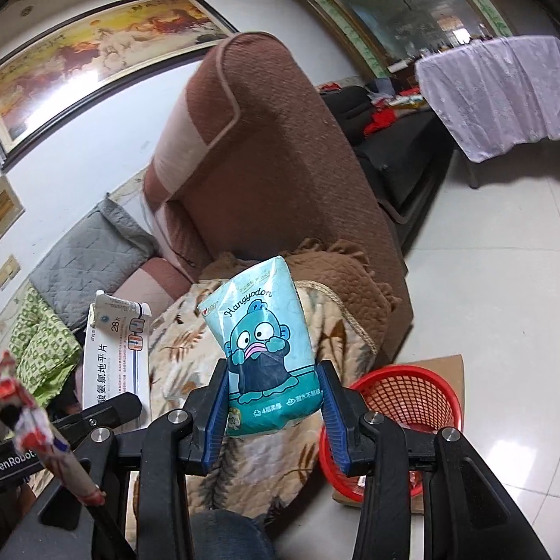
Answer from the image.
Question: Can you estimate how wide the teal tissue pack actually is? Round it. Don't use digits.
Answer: four centimetres

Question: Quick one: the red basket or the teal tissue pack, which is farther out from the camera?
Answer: the red basket

